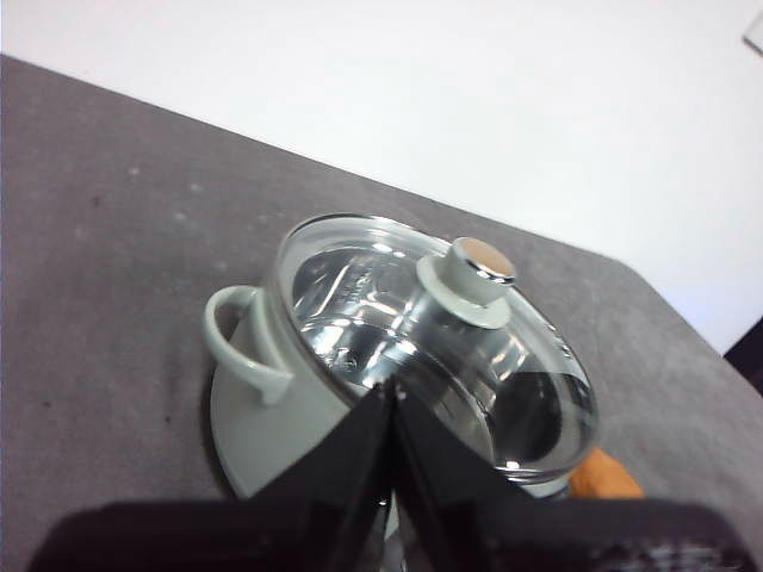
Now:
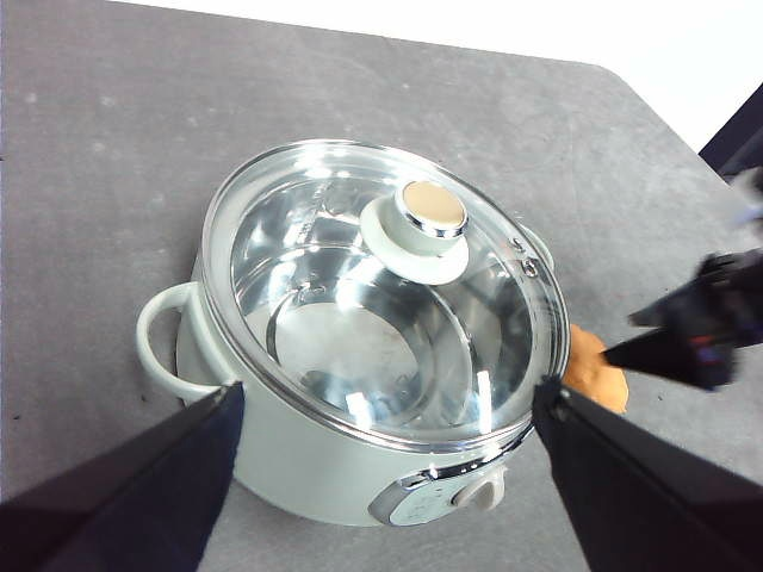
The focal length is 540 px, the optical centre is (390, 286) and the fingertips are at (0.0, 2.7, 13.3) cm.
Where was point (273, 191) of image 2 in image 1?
[338, 250]
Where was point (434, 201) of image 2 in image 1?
[487, 255]
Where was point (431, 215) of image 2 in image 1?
[485, 263]
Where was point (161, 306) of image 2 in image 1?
[228, 299]
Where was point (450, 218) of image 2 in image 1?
[499, 270]
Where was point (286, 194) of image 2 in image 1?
[348, 258]
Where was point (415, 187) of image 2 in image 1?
[472, 242]
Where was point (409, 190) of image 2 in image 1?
[467, 242]
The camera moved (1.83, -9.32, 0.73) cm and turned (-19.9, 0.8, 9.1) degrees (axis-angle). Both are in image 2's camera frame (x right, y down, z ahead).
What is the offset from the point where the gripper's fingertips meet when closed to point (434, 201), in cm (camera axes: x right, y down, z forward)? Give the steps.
In image 1: (487, 255)
Lens distortion: small
Without the rotation = (487, 255) rotated by (19.9, -0.8, -9.1) degrees = (465, 39)
Disparity in y = 39 - 201 = -162 px
Pixels from centre = 39 - 286 = -247 px
Depth = (focal length * move down - pixels from centre * move ahead) / disparity = (540 * (-9.32) - (-247) * 0.73) / (-162) = (-5032.8 - (-180.31)) / (-162) = -4852.49 / (-162) = 30.0 cm
Right of the camera = (x - centre x) * depth / focal length = (434 - 390) * 30.0 / 540 = 2.4 cm
Down from the camera = (y - centre y) * depth / focal length = (201 - 286) * 30.0 / 540 = -4.7 cm
Offset = (right, down, depth) - fingertips = (2.4, -4.7, 30.0) - (0.0, 2.7, 13.3) = (2.4, -7.4, 16.7) cm
Between the fingers? no
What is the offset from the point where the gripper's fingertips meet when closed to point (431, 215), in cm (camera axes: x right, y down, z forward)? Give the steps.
In image 1: (485, 263)
Lens distortion: small
Without the rotation = (485, 263) rotated by (19.9, -0.8, -9.1) degrees = (464, 49)
Disparity in y = 49 - 215 = -166 px
Pixels from centre = 49 - 286 = -237 px
Depth = (focal length * move down - pixels from centre * move ahead) / disparity = (540 * (-9.32) - (-237) * 0.73) / (-166) = (-5032.8 - (-173.01)) / (-166) = -4859.79 / (-166) = 29.3 cm
Right of the camera = (x - centre x) * depth / focal length = (431 - 390) * 29.3 / 540 = 2.2 cm
Down from the camera = (y - centre y) * depth / focal length = (215 - 286) * 29.3 / 540 = -3.9 cm
Offset = (right, down, depth) - fingertips = (2.2, -3.9, 29.3) - (0.0, 2.7, 13.3) = (2.2, -6.6, 16.0) cm
Between the fingers? no
